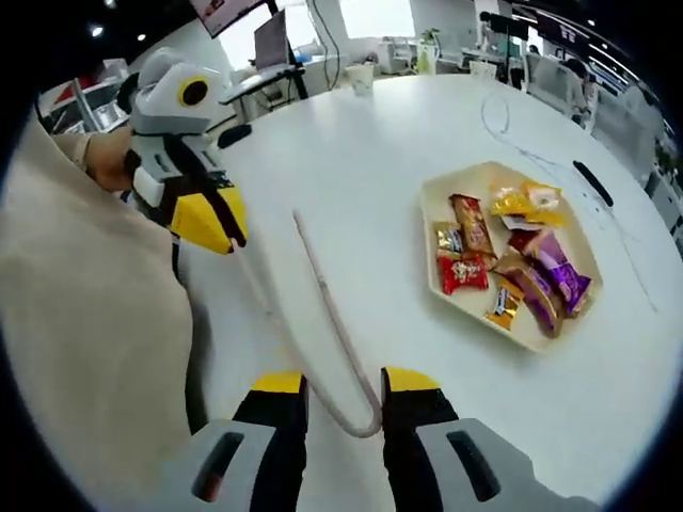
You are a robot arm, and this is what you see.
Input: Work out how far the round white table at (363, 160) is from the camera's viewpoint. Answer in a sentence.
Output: Measured from the camera, the round white table at (363, 160) is 29.7 centimeters away.
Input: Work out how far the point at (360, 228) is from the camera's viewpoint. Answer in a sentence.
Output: Measured from the camera, the point at (360, 228) is 23.0 centimeters away.
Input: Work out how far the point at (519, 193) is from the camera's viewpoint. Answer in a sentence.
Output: Measured from the camera, the point at (519, 193) is 17.4 centimeters away.
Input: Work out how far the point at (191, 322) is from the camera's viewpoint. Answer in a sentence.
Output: Measured from the camera, the point at (191, 322) is 19.3 centimeters away.
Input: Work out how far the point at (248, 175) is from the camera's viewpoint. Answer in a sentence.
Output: Measured from the camera, the point at (248, 175) is 34.2 centimeters away.
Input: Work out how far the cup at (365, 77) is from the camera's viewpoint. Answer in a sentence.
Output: Measured from the camera, the cup at (365, 77) is 44.1 centimeters away.
